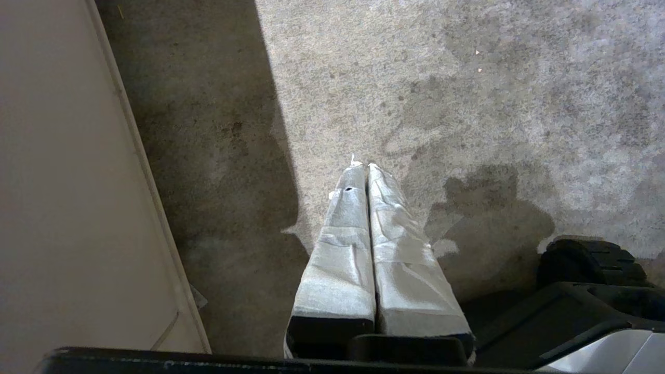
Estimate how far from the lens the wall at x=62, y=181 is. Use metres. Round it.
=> 0.23 m
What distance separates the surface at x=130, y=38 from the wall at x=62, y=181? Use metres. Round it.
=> 0.33 m
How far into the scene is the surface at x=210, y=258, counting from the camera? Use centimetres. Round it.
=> 54 cm
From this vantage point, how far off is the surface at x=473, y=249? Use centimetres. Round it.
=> 52 cm
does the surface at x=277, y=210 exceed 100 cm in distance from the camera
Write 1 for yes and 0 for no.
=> 0
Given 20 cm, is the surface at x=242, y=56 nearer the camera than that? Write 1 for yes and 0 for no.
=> 0
